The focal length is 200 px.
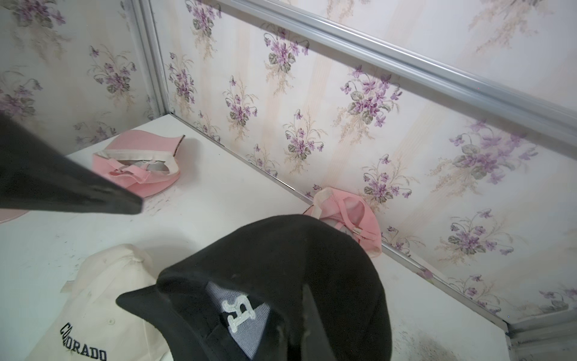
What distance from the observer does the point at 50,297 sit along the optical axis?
1.106 feet

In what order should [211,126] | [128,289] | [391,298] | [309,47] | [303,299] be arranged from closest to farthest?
1. [303,299]
2. [128,289]
3. [309,47]
4. [391,298]
5. [211,126]

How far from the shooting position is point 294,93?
49.8cm

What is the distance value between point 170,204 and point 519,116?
2.194ft

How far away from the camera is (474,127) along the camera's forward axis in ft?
1.180

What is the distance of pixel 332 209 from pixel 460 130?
0.309m

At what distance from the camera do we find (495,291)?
48.5 cm

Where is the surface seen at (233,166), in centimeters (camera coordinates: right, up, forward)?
(-17.6, 3.8, 62.8)

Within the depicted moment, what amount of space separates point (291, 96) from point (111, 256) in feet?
1.511

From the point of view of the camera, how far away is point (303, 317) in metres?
0.072

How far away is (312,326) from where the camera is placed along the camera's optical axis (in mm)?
68

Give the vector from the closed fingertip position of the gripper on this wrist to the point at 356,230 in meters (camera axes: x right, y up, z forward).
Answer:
(0.172, -0.074, 0.435)

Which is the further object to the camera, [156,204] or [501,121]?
[156,204]

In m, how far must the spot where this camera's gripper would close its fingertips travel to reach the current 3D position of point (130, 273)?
0.301

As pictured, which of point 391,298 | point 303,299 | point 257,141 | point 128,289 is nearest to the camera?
point 303,299

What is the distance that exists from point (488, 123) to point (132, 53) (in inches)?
35.23

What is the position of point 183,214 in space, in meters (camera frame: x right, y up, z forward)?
(-0.257, -0.078, 0.484)

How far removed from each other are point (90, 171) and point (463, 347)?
654mm

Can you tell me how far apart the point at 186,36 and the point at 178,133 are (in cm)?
26.7

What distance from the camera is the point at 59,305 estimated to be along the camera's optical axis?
0.333 m

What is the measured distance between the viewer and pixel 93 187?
0.303 ft

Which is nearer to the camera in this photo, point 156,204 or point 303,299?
point 303,299

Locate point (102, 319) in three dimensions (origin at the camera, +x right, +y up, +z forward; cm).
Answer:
(-24.2, -16.8, 25.9)

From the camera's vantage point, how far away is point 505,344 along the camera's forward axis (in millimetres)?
446

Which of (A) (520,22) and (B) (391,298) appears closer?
(A) (520,22)

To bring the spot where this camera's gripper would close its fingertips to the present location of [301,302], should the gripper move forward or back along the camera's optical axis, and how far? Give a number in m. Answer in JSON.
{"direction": "back", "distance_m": 0.019}

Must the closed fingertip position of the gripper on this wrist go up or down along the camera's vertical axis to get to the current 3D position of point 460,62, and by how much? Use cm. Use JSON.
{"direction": "up", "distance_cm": 22.6}
